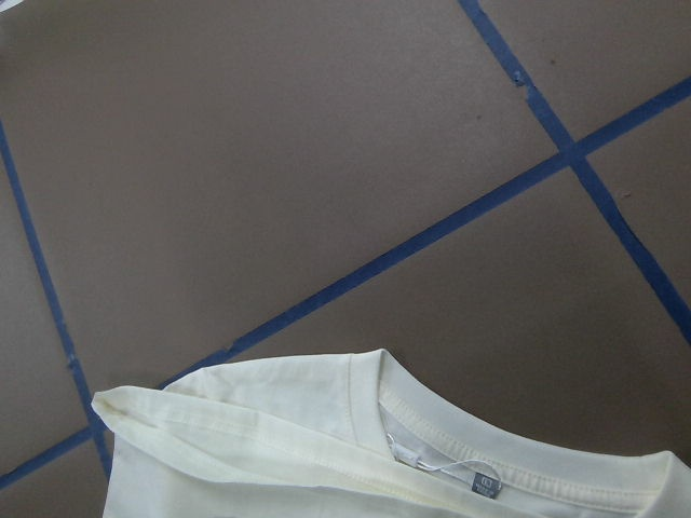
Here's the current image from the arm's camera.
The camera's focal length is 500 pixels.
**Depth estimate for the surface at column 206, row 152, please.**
38.9 cm

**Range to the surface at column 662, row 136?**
28.6 cm

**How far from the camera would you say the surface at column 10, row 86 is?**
47.2 cm

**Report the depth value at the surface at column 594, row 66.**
30.3 cm

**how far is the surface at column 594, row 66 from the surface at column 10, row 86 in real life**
50.2 cm

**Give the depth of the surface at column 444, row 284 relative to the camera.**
31.5 cm

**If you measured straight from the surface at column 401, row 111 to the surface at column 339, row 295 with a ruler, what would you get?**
13.2 cm

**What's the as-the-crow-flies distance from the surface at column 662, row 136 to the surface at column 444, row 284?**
15.1 cm

